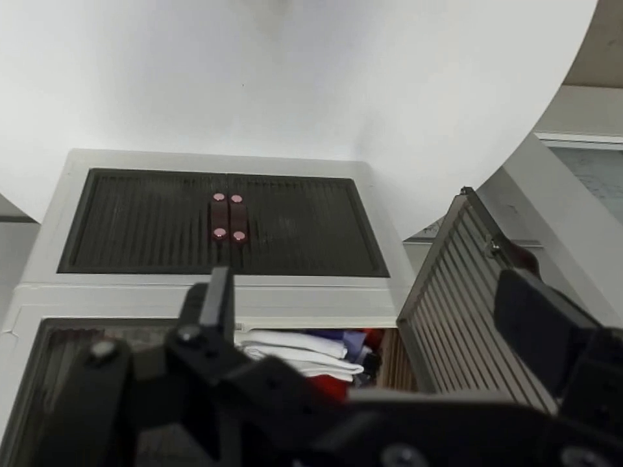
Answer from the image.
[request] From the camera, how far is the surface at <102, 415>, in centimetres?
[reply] 8.6 cm.
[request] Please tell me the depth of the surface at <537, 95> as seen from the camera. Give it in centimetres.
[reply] 75.3 cm.
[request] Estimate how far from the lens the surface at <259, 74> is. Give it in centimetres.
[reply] 67.8 cm.
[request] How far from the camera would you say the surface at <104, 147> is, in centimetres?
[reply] 70.7 cm.
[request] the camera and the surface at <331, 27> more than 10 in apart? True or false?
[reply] True.
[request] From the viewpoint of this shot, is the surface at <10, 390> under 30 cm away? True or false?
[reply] False.
